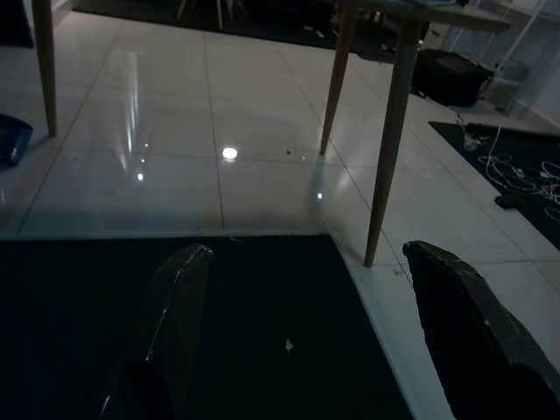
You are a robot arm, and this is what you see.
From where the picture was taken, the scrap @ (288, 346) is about 868 mm away.
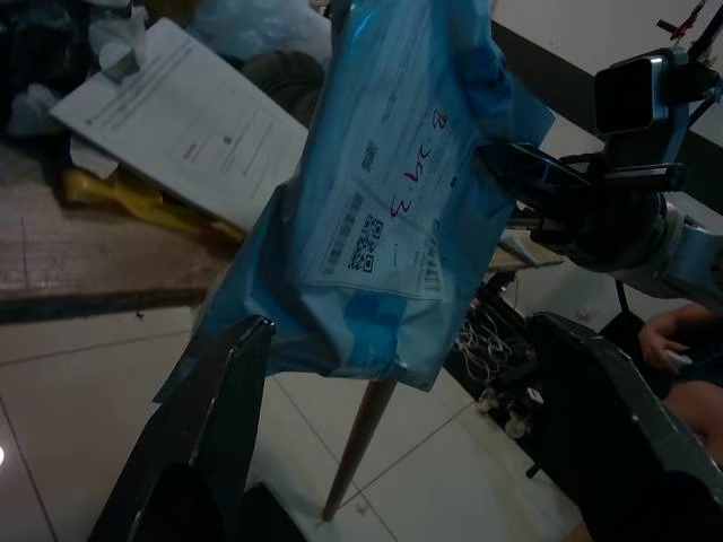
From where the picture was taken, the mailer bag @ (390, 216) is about 226 mm away.
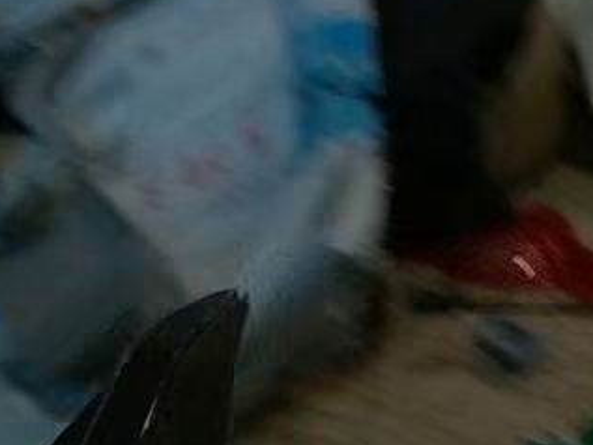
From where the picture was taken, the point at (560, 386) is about 225 mm away.
